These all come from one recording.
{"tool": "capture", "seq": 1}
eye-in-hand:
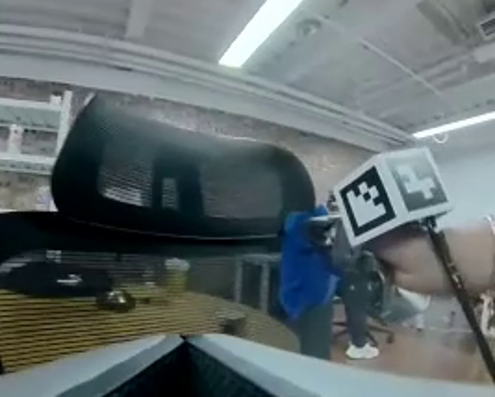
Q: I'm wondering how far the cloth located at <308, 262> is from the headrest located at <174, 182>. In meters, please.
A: 0.22 metres
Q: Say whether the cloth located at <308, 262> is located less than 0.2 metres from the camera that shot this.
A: no
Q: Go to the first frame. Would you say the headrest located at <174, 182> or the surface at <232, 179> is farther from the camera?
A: the surface at <232, 179>
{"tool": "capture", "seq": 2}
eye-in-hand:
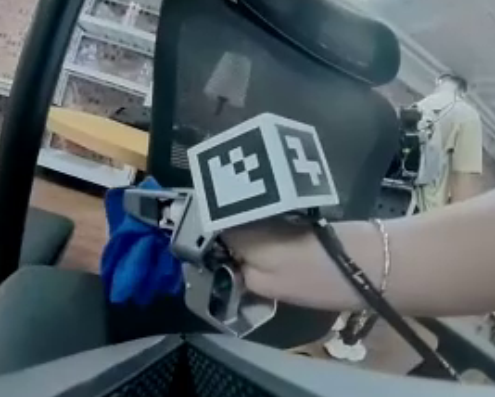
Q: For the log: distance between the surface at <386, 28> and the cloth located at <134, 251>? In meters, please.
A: 0.61 metres
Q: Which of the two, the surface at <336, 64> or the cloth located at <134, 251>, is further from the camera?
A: the surface at <336, 64>
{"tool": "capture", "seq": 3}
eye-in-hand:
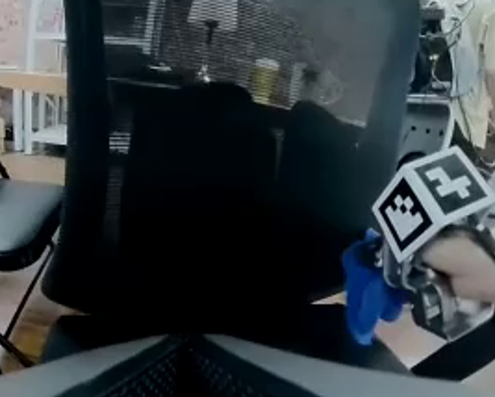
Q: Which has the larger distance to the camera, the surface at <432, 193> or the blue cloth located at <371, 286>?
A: the blue cloth located at <371, 286>
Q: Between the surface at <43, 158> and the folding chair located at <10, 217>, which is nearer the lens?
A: the folding chair located at <10, 217>
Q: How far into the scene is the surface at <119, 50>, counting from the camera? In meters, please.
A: 0.24 metres
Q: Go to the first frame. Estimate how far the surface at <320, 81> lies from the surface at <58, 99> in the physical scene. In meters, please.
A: 2.87 metres
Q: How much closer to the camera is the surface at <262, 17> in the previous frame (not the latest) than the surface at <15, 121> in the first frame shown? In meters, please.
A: 1.52 metres
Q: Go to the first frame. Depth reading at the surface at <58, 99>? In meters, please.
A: 1.75 metres
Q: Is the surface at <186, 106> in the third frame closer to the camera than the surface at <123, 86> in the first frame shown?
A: yes
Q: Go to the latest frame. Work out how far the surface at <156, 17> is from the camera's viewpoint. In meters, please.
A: 0.25 metres
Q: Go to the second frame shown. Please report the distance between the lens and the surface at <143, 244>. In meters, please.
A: 0.26 metres
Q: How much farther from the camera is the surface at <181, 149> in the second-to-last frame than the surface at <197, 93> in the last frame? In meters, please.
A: 0.08 metres
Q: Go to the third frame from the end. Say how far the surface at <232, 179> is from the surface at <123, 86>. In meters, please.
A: 2.76 metres
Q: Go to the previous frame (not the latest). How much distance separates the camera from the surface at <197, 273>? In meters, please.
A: 0.23 metres
